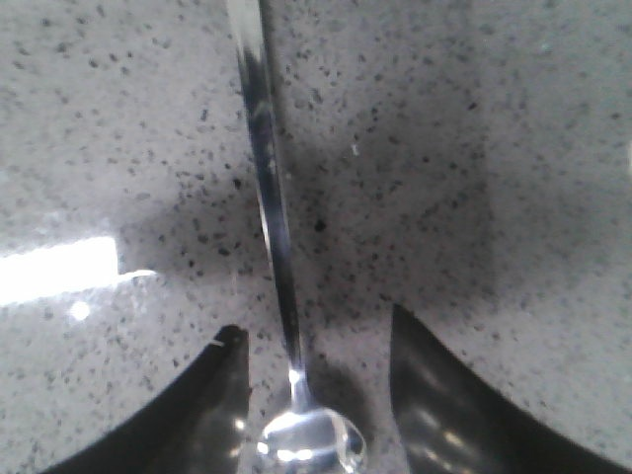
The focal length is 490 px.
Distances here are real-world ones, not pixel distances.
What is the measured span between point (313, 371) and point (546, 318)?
0.08 metres

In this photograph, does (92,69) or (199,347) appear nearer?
(92,69)

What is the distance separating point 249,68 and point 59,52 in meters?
0.05

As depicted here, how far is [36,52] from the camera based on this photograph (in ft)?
0.42

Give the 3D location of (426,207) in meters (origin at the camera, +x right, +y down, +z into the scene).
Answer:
(0.034, -0.005, 0.148)

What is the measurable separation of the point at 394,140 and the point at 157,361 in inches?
3.86

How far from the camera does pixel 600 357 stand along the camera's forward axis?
165mm

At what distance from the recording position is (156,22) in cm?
12.9

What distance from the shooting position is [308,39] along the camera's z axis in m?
0.13

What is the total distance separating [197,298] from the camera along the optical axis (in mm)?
147

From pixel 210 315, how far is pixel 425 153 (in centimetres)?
8.1

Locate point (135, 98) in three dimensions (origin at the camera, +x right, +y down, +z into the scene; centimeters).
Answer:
(-4.8, -3.4, 13.3)

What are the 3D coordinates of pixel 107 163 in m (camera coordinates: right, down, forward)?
(-0.057, -0.017, 0.135)

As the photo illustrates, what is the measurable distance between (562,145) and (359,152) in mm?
62

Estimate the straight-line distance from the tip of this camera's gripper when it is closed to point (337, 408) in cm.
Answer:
5.2

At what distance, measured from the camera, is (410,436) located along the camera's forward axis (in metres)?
0.10

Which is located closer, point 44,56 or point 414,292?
point 44,56

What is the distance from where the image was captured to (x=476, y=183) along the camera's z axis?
0.15 metres

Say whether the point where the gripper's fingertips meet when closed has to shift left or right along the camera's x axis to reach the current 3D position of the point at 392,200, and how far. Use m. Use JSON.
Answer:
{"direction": "right", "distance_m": 0.021}

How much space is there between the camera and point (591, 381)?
167 millimetres

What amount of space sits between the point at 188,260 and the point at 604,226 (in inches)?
5.12

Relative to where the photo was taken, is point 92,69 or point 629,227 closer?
point 92,69

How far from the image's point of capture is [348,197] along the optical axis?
14.5 cm

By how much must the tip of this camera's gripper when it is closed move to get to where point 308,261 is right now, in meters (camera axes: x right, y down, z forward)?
(-0.004, -0.021, 0.031)

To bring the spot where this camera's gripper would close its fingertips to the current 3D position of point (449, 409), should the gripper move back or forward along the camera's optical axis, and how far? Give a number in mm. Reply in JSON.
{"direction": "back", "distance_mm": 40}
